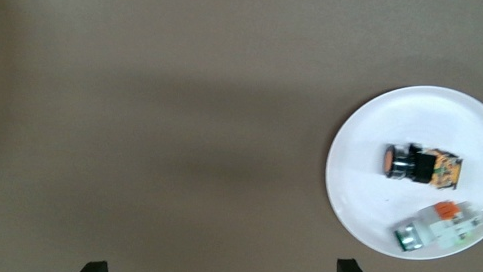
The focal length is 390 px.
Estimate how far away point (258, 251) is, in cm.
45.8
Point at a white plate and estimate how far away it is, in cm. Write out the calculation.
Position in the image: (436, 117)
Edges: (422, 86), (422, 258)
Apparent size = 258 - 86 = 172 px
Actual size ≈ 18.0 cm
Distance = focal length · actual size / apparent size = 390 · 18.0 / 172 = 40.8 cm
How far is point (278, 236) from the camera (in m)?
0.45
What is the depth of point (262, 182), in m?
0.44
